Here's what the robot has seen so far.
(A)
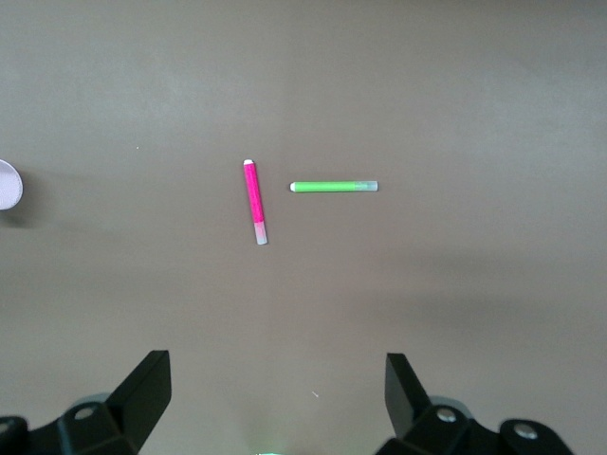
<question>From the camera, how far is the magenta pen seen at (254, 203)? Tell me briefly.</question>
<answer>Estimated at 57.0 cm.</answer>
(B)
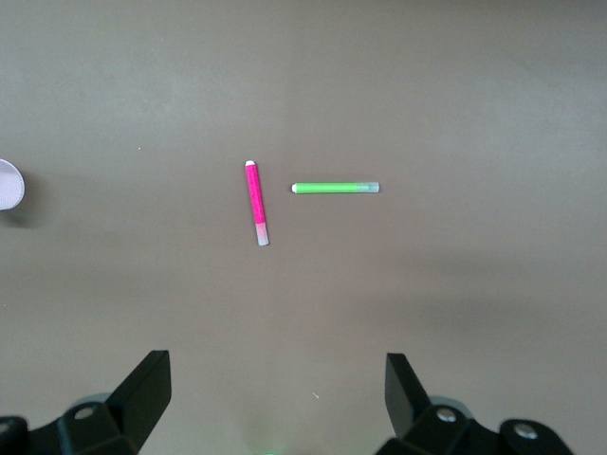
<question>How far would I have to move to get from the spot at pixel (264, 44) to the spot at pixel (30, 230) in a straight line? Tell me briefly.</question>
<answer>About 48.2 cm, straight-line.</answer>
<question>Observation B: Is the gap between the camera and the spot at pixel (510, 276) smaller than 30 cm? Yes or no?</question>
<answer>no</answer>
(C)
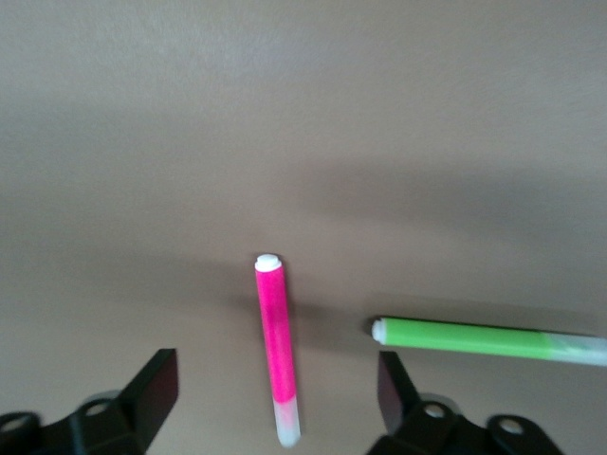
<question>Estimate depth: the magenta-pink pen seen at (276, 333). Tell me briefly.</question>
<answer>Depth: 21.8 cm.</answer>
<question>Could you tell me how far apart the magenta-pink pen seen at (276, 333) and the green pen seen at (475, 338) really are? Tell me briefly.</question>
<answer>Approximately 11.5 cm.</answer>
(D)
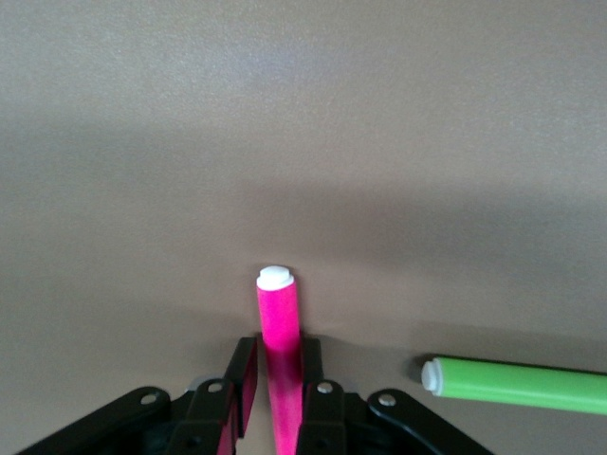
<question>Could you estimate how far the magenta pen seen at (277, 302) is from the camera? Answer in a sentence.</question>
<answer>I'd estimate 14.1 cm.</answer>
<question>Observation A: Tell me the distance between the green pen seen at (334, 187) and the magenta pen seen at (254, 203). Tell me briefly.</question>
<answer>Best guess: 12.5 cm.</answer>
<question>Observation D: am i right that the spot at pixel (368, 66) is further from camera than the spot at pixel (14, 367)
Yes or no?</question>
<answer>no</answer>
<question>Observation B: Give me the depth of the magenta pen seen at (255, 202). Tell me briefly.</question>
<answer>57.1 cm, roughly.</answer>
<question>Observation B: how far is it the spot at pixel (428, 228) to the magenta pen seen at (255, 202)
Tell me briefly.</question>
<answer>Roughly 27.5 cm.</answer>
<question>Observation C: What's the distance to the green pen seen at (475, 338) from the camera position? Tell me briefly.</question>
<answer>20.7 cm from the camera.</answer>
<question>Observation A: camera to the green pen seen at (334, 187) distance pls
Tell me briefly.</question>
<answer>56.4 cm from the camera.</answer>
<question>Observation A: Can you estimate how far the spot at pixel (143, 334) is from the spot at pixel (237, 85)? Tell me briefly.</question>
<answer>Just about 44.0 cm.</answer>
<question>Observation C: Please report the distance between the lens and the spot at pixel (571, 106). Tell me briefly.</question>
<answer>About 17.6 cm.</answer>
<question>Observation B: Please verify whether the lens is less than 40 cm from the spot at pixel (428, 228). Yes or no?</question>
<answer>no</answer>
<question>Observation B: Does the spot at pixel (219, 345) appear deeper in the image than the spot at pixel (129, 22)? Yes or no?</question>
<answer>yes</answer>
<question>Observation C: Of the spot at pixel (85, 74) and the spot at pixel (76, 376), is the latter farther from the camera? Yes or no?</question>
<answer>yes</answer>
